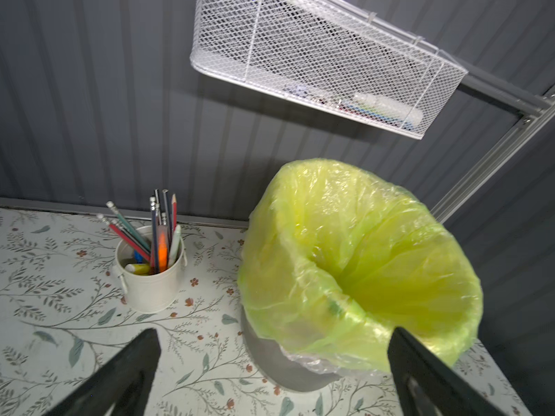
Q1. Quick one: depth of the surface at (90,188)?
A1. approx. 49.9 centimetres

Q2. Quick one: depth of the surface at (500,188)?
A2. approx. 63.9 centimetres

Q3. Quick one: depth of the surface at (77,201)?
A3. approx. 51.5 centimetres

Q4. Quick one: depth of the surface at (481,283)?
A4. approx. 65.7 centimetres

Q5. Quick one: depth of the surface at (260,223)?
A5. approx. 26.9 centimetres

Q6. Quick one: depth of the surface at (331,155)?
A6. approx. 56.4 centimetres

